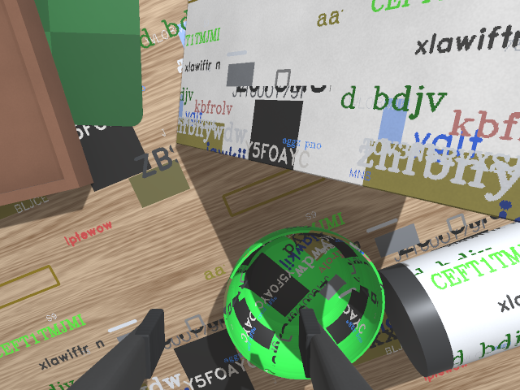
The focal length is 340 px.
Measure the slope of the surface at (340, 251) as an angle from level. approximately 49°
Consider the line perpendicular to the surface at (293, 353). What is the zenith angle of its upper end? approximately 66°
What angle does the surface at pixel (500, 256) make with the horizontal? approximately 61°
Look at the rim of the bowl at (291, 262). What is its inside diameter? approximately 94 mm
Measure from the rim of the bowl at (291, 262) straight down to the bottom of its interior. approximately 34 mm
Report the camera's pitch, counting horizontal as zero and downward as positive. approximately 79°
